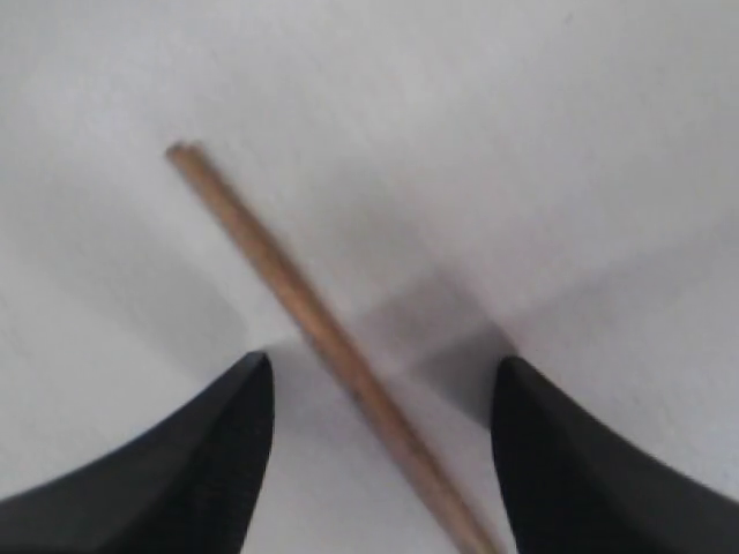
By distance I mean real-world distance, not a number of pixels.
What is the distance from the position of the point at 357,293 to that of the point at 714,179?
68 millimetres

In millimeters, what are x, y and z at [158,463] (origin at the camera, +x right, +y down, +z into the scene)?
(-27, 27, 74)

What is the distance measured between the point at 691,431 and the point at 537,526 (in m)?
0.05

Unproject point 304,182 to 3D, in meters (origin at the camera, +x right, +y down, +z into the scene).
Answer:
(-0.012, -0.014, 0.108)

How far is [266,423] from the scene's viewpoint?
0.11 metres

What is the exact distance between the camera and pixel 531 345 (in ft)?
0.38

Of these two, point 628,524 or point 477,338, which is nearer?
point 628,524

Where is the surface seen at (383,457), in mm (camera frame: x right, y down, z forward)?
(3, 45, 127)

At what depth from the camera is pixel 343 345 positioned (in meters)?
0.12

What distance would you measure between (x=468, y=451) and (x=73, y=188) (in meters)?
0.10

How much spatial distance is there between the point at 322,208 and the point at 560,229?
0.148ft

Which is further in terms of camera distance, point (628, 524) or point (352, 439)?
point (352, 439)

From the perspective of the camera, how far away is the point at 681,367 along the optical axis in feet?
0.37

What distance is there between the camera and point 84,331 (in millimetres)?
122

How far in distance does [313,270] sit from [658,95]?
7.0 cm

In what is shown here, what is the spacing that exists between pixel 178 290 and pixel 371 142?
0.05 m

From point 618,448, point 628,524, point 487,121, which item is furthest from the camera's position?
point 487,121

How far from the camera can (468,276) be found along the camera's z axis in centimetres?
11.2

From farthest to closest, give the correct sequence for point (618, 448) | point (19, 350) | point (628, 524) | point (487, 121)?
1. point (19, 350)
2. point (487, 121)
3. point (618, 448)
4. point (628, 524)

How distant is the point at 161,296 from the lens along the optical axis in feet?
0.39

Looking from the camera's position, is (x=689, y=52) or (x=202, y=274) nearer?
(x=689, y=52)

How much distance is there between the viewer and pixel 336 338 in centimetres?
11.8

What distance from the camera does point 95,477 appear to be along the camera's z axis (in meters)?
0.07
